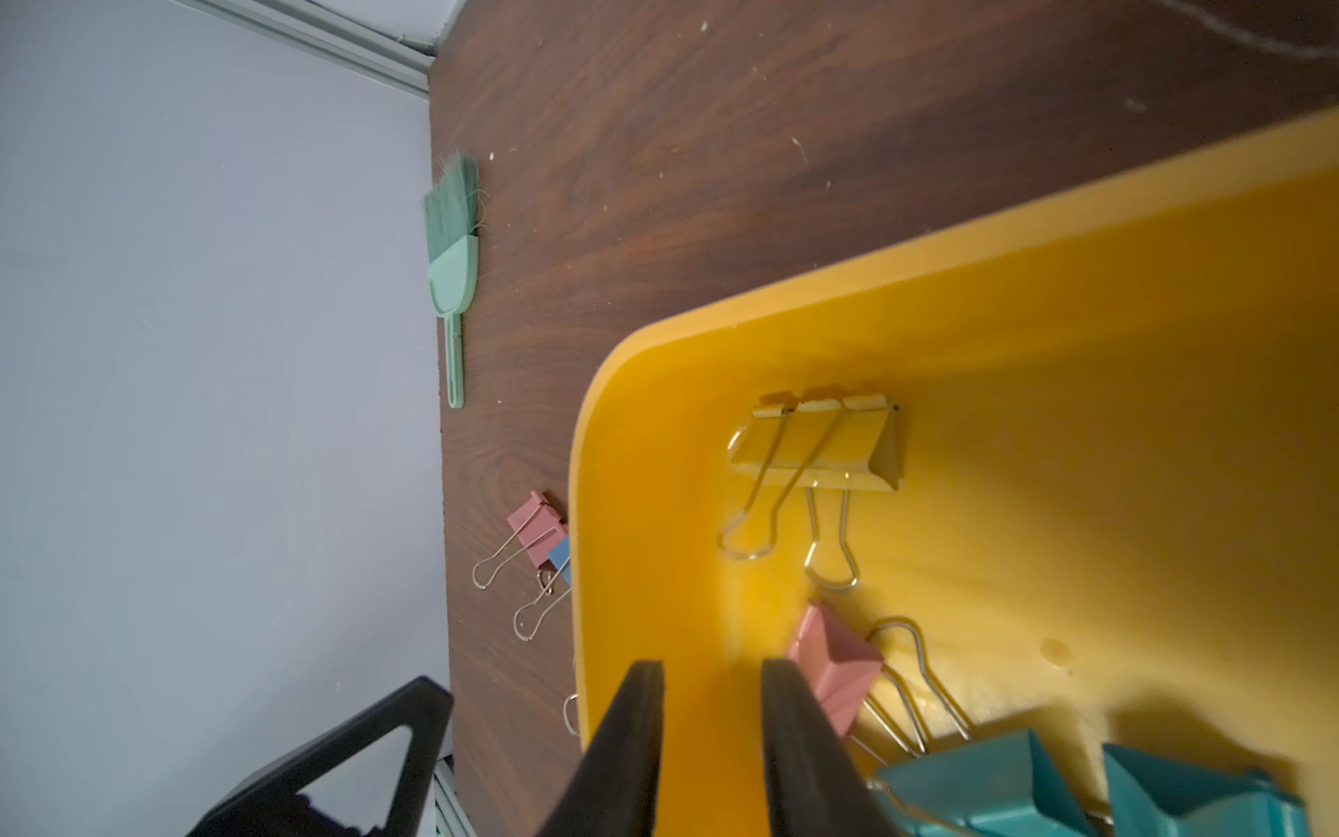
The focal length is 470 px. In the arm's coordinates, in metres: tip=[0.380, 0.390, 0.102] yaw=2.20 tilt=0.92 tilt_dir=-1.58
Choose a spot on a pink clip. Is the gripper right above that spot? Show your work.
Pink clip: pixel (839, 660)
Going straight down, the gripper lands at: (870, 604)
Gap right in the picture ~ -0.002 m
Gap up in the picture ~ -0.011 m
Picture right, in the arm's axes = (cos(yaw), sin(yaw)) = (cos(2.20), sin(2.20)) = (-0.589, 0.808)
Picture up, in the arm's axes = (-sin(yaw), cos(yaw)) = (-0.808, -0.589)
Move = gap right * picture right + gap up * picture up = -0.002 * (-0.589, 0.808) + (-0.011) * (-0.808, -0.589) = (0.010, 0.005) m
New position = tip + move = (0.380, 0.390) + (0.010, 0.005) = (0.390, 0.395) m
Distance to move = sqrt(0.010**2 + 0.005**2) = 0.011 m
Lined up (within 0.02 m)? 0.011 < 0.02, so yes
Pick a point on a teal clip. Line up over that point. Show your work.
Teal clip: pixel (1169, 797)
Going straight down, the gripper lands at: (870, 604)
Gap right in the picture ~ 0.066 m
Gap up in the picture ~ -0.016 m
Picture right, in the arm's axes = (cos(yaw), sin(yaw)) = (cos(2.20), sin(2.20)) = (-0.589, 0.808)
Picture up, in the arm's axes = (-sin(yaw), cos(yaw)) = (-0.808, -0.589)
Move = gap right * picture right + gap up * picture up = 0.066 * (-0.589, 0.808) + (-0.016) * (-0.808, -0.589) = (-0.026, 0.063) m
New position = tip + move = (0.380, 0.390) + (-0.026, 0.063) = (0.354, 0.453) m
Distance to move = sqrt((-0.026)**2 + 0.063**2) = 0.068 m
Lined up before the move (within 0.02 m)? 0.068 >= 0.02, so no
